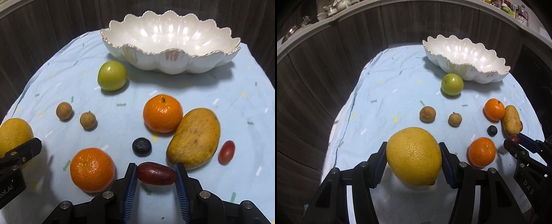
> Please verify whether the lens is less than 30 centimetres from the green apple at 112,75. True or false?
true
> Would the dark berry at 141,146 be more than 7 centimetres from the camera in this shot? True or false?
true
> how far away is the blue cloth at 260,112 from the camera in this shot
17.3 centimetres
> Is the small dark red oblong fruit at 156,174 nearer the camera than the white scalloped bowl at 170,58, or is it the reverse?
the small dark red oblong fruit
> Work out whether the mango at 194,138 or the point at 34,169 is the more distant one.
the point at 34,169
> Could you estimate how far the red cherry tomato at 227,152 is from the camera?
13.5 centimetres
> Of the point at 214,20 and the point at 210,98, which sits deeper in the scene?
the point at 214,20
